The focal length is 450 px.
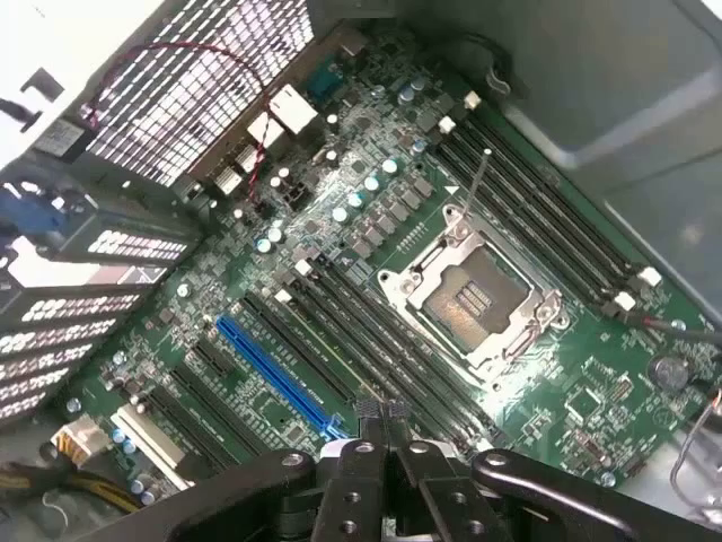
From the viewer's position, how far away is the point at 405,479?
0.097m

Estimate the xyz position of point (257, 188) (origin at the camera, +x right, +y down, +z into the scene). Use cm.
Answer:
(-6.4, -5.5, 27.7)

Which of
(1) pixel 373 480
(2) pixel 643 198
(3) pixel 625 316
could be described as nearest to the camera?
(1) pixel 373 480

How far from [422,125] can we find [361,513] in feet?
0.792

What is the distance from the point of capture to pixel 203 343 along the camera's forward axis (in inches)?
10.91

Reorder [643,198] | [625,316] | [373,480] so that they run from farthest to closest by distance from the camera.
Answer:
[625,316]
[643,198]
[373,480]

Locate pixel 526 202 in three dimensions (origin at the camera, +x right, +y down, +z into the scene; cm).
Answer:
(10.2, -4.5, 27.2)

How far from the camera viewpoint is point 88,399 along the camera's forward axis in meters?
0.278

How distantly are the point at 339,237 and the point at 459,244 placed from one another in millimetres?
74

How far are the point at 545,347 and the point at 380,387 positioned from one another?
0.104 m

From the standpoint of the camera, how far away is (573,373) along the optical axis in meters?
0.271

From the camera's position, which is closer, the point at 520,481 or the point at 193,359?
the point at 520,481

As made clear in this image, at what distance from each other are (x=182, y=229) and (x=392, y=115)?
0.470 feet

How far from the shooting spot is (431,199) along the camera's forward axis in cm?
27.4

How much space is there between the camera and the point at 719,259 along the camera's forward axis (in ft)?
0.688

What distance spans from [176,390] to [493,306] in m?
0.203

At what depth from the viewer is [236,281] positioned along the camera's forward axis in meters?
0.277

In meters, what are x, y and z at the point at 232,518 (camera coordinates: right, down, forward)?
(-0.024, 0.045, 0.082)

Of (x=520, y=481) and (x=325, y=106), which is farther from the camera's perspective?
(x=325, y=106)

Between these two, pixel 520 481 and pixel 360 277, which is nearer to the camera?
pixel 520 481

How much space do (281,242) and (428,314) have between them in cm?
10.1

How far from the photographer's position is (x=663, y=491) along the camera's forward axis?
0.268 metres

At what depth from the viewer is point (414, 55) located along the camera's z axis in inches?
10.85
